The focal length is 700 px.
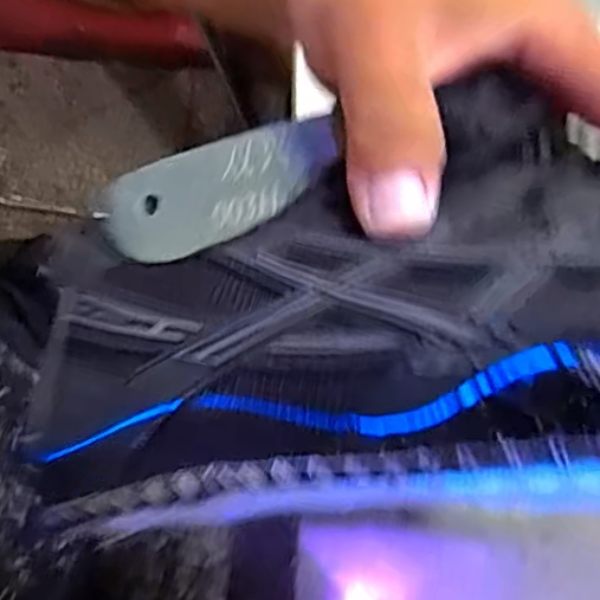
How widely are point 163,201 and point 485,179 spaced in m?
0.101

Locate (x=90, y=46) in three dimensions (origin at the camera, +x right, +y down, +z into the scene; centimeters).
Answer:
(-25.7, -31.1, 86.6)

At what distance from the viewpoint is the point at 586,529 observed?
0.993 ft

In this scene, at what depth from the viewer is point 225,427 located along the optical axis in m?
0.165

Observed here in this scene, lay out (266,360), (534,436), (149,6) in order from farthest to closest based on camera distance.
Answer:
(149,6), (266,360), (534,436)

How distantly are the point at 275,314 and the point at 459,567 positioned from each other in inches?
7.50

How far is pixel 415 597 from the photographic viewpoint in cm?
29.9

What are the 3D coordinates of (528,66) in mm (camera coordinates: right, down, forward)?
(63, -64, 192)

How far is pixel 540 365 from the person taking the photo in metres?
0.137

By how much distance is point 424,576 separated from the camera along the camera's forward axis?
0.302 m

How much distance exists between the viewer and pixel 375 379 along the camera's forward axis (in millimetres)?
151

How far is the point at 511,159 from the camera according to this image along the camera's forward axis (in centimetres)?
18.4

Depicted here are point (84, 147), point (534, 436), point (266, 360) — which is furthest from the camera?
point (84, 147)

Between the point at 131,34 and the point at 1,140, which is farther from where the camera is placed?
the point at 1,140

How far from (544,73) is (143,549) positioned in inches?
13.34

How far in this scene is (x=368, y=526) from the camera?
0.309 metres

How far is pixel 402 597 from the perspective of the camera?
29.9cm

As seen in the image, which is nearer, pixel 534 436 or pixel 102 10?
pixel 534 436

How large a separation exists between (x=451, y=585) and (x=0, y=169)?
118.5 centimetres

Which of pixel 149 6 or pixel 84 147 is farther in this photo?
pixel 84 147

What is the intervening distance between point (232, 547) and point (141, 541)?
66mm

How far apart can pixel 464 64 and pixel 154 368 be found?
117mm

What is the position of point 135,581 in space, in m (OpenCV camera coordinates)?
(-0.093, 0.160, 0.392)
